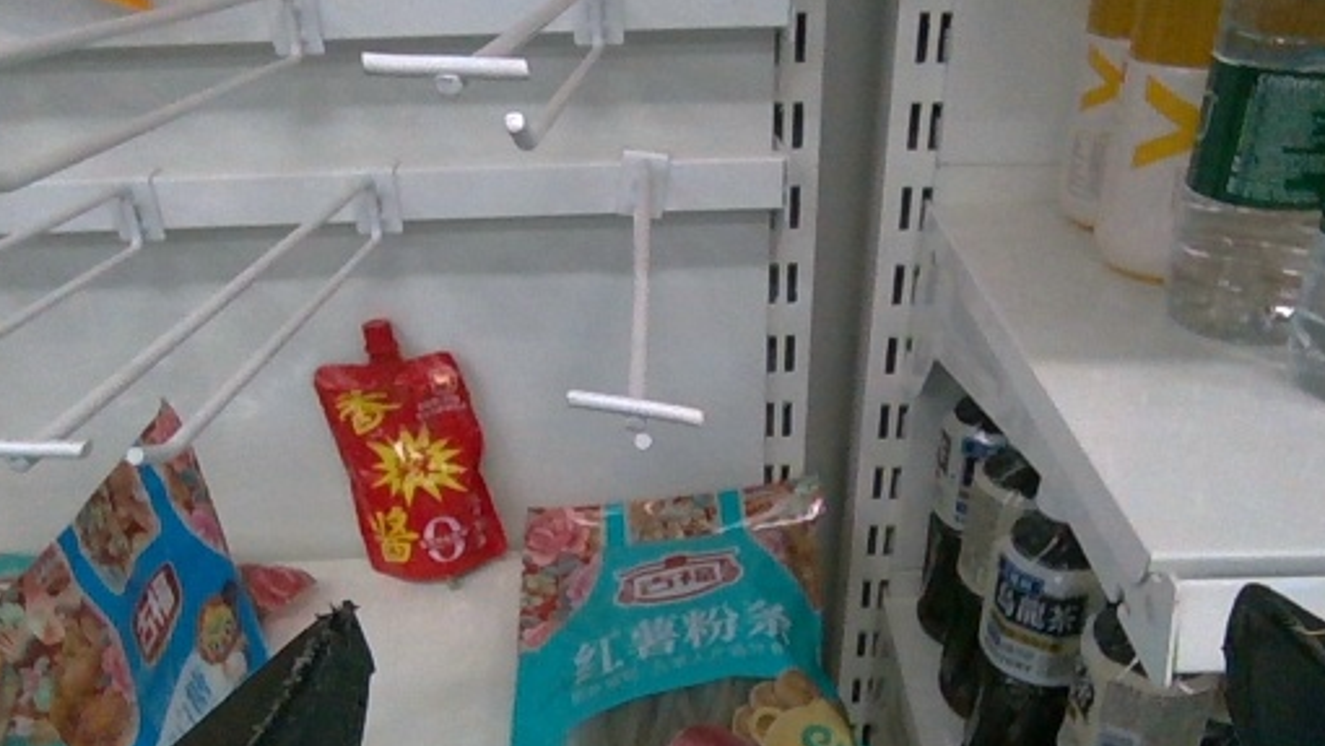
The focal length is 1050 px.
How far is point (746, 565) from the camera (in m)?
0.631
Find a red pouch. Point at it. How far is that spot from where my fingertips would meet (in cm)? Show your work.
Where the fingertips would meet: pixel (787, 658), depth ≈ 10.0 cm
Red pouch: pixel (398, 414), depth ≈ 65.2 cm
Ahead = object depth - fingertip depth = 65.2 - 10.0 = 55.2 cm
Right of the fingertips ≈ -19.4 cm
Down from the fingertips ≈ -2.8 cm
Straight-line distance = √(ahead² + right² + down²) = √(55.2² + (-19.4)² + (-2.8)²) = 58.6 cm
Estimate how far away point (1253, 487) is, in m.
0.350
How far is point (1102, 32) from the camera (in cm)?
51.3
